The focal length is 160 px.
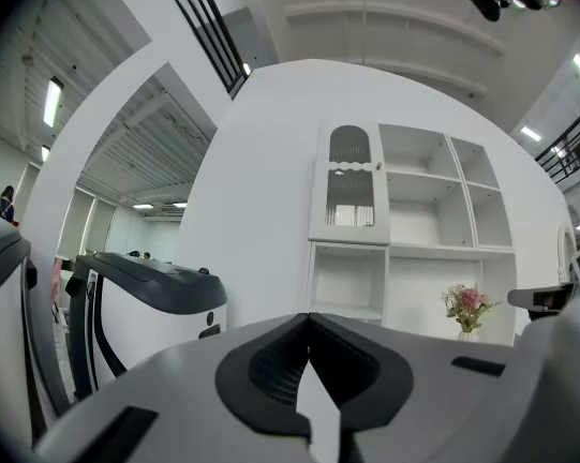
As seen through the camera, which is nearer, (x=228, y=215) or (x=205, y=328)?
(x=205, y=328)

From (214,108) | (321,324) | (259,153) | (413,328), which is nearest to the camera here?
(321,324)

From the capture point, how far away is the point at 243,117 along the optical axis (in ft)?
4.431

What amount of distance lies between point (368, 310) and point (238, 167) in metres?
1.190

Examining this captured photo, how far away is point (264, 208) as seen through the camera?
0.963m

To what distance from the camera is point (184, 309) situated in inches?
16.94

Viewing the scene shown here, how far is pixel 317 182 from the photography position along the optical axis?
0.642m

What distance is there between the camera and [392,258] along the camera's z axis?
710 mm

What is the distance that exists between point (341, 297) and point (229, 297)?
2.014ft

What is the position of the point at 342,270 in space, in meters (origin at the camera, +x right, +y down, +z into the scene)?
(0.257, 0.194, 0.756)

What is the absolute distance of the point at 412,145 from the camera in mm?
722

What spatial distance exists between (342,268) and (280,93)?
1.702 m

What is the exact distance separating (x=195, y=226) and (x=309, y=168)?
0.872 metres

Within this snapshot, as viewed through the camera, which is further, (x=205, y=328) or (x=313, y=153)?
(x=313, y=153)

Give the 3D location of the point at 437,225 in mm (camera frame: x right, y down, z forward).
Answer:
(795, -40, 674)

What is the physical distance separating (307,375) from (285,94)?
202.6cm

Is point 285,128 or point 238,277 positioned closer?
point 238,277

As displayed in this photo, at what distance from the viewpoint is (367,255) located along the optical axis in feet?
2.112

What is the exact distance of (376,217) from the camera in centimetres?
54.0

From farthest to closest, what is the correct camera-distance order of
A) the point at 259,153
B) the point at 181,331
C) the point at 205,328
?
1. the point at 259,153
2. the point at 205,328
3. the point at 181,331

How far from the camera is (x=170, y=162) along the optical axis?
2.324 meters

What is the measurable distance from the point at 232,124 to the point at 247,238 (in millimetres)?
1170

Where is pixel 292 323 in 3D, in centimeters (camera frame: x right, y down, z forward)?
(0.1, 5.7, 9.2)
